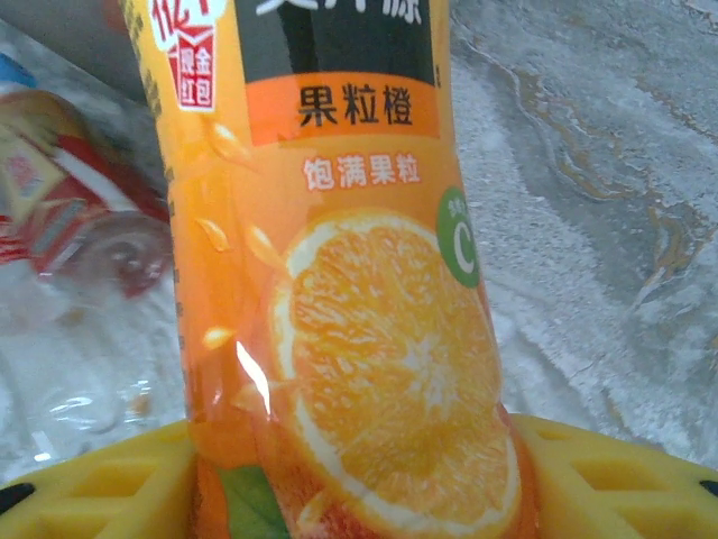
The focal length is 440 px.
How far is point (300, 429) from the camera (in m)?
0.05
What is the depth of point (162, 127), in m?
0.06
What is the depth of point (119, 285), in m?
0.25
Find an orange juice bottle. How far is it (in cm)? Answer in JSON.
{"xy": [342, 370], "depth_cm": 5.3}
